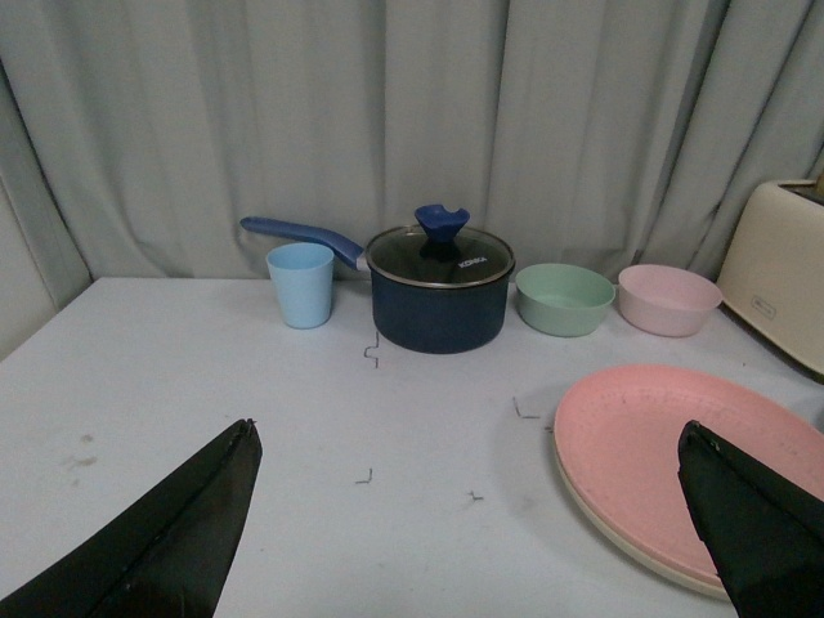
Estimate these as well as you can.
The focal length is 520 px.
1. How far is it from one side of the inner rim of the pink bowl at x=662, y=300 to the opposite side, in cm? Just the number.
11
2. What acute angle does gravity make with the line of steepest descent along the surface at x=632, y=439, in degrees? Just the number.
88
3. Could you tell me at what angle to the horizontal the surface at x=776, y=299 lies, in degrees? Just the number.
89
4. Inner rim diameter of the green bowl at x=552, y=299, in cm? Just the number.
11
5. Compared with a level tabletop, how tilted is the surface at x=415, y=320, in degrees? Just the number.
82
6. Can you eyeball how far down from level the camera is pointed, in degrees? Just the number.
30
